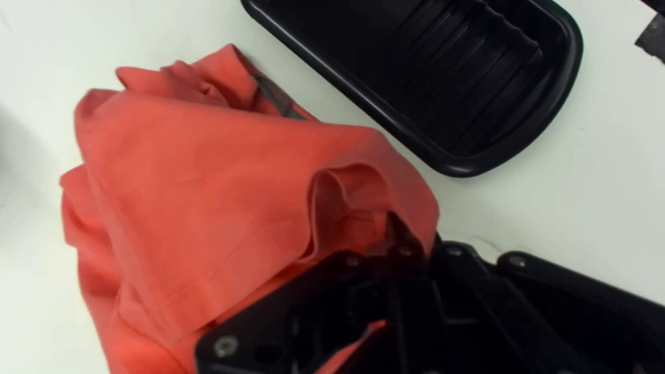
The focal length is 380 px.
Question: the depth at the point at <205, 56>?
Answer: 11.6 inches

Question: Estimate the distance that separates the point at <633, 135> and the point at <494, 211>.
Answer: 4.8 inches

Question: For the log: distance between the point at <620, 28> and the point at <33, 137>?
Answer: 18.7 inches

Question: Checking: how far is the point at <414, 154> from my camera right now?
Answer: 10.7 inches

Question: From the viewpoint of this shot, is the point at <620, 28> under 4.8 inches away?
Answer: no

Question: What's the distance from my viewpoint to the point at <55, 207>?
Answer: 11.7 inches

